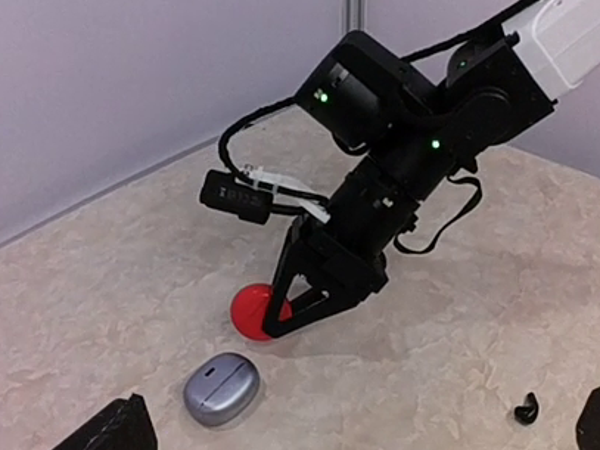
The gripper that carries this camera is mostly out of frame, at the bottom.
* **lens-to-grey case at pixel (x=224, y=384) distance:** 35 cm.
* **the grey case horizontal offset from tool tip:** Left by 10 cm.
